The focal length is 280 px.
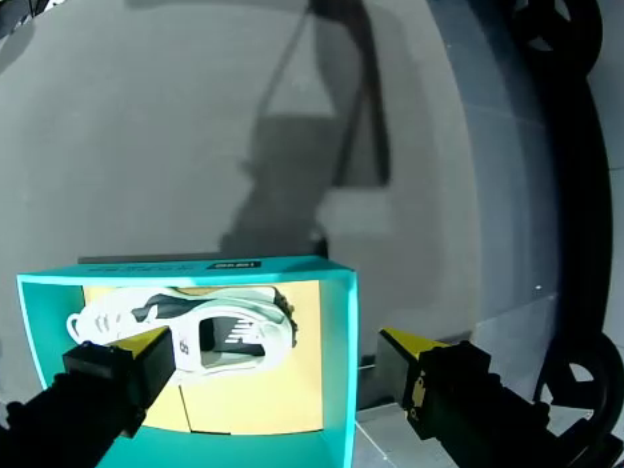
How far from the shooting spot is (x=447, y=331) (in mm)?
414

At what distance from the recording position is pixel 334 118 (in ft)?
1.244

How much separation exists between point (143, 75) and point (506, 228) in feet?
5.227

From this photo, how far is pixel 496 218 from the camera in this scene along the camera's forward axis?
1.226m

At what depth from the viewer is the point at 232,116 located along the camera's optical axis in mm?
357

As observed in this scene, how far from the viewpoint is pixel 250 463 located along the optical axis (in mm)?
291

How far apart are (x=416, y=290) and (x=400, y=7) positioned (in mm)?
524

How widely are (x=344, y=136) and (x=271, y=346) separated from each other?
0.948 ft

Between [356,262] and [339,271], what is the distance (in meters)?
0.154

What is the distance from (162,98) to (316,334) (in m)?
0.409

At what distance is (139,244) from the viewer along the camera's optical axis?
1.110 feet

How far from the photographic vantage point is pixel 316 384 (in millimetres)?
372

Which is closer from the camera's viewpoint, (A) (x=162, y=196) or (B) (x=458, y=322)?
(A) (x=162, y=196)

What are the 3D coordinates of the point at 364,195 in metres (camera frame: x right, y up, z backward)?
(0.074, 0.053, -0.387)

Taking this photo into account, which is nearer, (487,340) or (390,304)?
(390,304)

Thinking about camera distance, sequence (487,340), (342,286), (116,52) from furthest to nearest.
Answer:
(487,340), (116,52), (342,286)

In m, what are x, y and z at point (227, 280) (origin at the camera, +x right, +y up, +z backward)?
(-0.069, -0.038, -0.222)

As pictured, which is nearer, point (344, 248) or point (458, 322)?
point (344, 248)

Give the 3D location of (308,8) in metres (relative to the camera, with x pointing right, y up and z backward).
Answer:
(0.005, 0.386, -0.372)

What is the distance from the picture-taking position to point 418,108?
1.317 feet

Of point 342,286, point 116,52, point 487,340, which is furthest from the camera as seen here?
point 487,340

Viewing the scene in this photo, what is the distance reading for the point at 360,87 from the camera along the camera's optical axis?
38.6 cm

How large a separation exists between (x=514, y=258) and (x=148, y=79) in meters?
1.683
